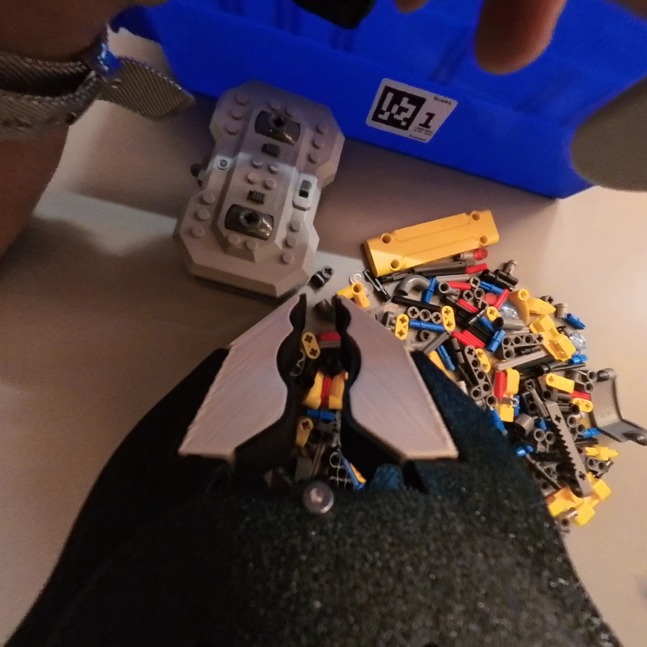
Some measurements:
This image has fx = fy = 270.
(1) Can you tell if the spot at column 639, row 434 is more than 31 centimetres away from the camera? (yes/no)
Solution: No
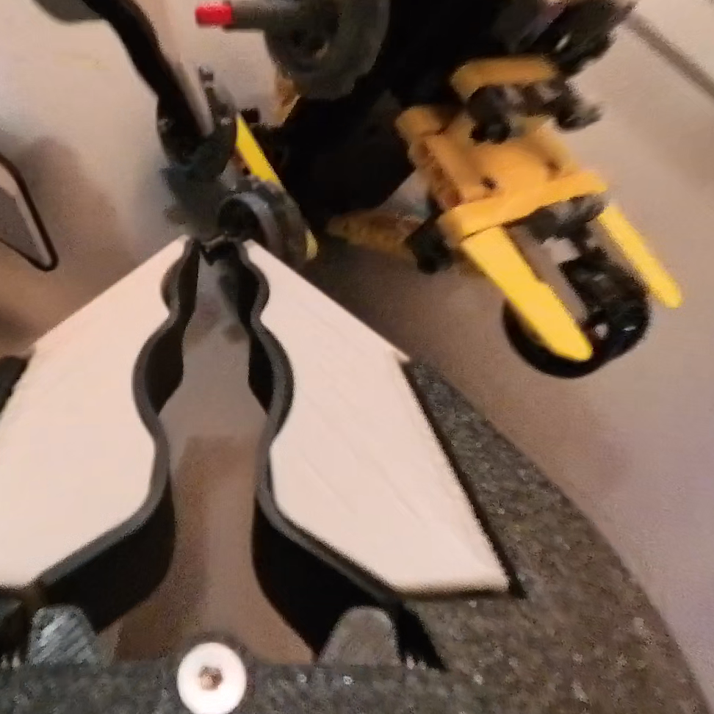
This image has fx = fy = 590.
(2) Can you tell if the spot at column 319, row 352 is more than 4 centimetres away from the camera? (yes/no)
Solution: Yes
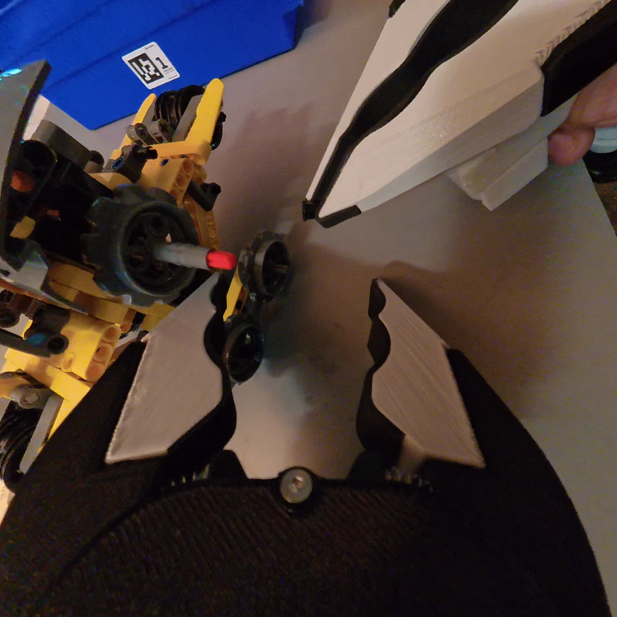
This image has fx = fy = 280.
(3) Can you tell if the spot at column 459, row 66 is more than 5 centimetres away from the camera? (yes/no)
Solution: Yes
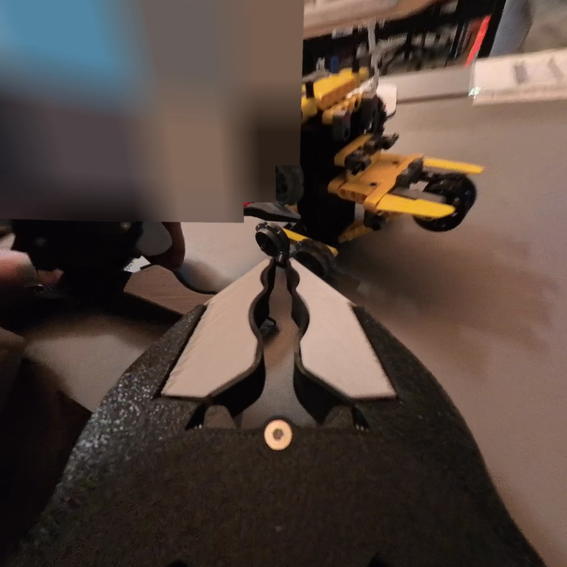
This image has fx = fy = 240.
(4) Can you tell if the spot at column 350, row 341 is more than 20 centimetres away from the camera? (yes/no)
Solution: No
